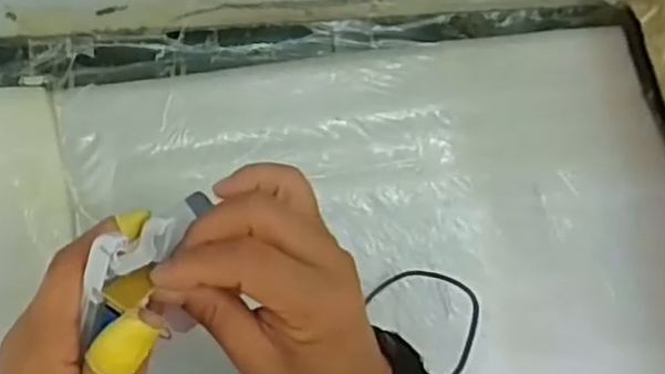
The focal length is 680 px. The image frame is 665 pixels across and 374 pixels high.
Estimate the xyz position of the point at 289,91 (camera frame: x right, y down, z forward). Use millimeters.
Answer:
(-37, -80, 575)

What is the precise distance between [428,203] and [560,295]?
121mm

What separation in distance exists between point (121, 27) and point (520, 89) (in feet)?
1.114

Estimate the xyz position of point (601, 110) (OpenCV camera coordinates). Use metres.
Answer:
(0.213, -0.068, 0.630)

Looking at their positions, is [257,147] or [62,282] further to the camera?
[257,147]

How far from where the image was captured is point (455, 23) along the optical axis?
61.4 centimetres

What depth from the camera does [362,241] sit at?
582 mm

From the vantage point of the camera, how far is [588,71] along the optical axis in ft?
2.080

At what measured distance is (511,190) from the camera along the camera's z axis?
0.607 meters

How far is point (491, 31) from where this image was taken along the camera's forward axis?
627 mm

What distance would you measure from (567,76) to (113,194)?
39.0 centimetres

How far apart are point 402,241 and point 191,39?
0.237 metres

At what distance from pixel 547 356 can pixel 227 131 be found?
11.81 inches

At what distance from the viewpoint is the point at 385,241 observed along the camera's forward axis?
1.917ft

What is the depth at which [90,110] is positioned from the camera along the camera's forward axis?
53.0 cm

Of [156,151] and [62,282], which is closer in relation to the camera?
[62,282]

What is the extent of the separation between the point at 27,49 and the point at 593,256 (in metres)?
0.484

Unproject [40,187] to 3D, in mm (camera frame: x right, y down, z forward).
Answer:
(-230, 3, 511)

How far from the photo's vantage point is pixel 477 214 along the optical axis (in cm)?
59.7

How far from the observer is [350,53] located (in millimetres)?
594
